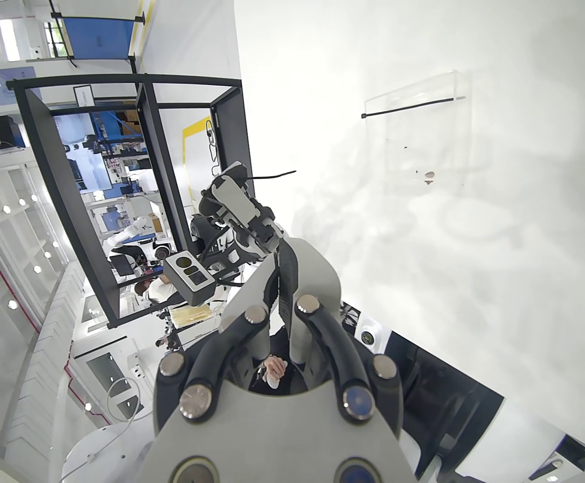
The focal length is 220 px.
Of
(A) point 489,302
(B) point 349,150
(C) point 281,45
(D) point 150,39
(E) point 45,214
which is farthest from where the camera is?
(E) point 45,214

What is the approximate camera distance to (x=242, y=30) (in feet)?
1.408

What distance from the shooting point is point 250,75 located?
0.460 metres

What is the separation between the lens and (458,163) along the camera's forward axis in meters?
0.217

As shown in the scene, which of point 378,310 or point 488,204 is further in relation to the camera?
point 378,310

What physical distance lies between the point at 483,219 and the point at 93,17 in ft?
13.426

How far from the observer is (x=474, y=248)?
0.229 metres

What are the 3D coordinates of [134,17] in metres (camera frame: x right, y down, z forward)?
(-1.845, -2.838, 2.473)

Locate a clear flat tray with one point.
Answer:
(458, 136)

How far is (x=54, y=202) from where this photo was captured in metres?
0.567

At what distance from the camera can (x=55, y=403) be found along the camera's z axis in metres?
2.697

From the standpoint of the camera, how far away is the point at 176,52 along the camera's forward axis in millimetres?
2106

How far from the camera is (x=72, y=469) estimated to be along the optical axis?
0.305m

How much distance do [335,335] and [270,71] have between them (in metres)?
0.492

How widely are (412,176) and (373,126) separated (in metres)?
0.085

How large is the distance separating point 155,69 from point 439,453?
4.250 metres

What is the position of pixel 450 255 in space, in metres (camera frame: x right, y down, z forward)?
(0.202, 0.018, 0.252)

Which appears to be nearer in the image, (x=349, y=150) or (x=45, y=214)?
(x=349, y=150)
